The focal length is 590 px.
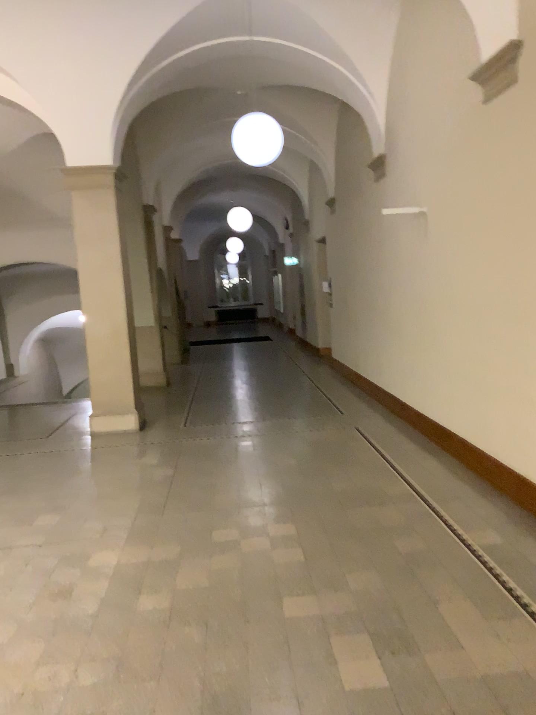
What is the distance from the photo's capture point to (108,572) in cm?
365

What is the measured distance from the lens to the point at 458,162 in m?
4.84

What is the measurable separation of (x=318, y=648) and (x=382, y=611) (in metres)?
0.45

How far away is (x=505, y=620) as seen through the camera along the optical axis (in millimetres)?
2936

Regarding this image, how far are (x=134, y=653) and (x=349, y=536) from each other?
1.65m

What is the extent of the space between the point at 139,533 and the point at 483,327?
3062mm

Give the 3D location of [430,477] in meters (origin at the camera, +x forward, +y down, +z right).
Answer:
(4.91, 1.06, 1.35)

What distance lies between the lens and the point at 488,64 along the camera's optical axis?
4105 millimetres

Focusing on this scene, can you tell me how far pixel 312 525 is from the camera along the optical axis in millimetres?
4180

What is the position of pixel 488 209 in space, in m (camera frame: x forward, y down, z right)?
(4.52, -1.07, 1.69)

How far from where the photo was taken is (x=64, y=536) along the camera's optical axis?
13.8ft

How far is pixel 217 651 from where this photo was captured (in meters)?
2.82

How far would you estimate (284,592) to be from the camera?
331 cm

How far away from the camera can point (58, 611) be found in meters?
3.23

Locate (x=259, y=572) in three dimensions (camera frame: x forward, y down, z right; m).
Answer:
(3.55, 1.34, -0.04)

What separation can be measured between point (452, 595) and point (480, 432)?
199cm
